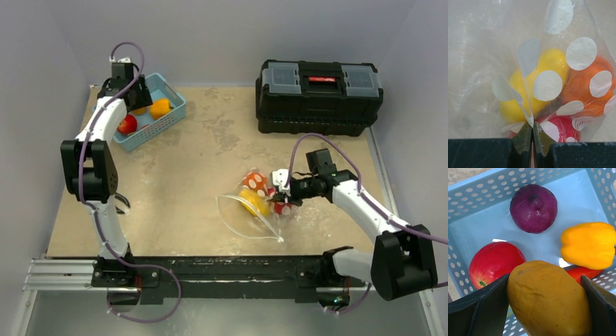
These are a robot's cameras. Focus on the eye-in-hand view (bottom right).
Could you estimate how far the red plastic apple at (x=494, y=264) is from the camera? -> 195 mm
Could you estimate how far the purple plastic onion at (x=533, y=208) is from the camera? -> 214 mm
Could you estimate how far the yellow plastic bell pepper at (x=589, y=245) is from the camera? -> 216 mm
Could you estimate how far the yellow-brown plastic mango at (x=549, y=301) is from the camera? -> 93 mm
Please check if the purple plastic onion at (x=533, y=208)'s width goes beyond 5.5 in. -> nope
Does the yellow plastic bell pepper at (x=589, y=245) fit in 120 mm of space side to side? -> yep
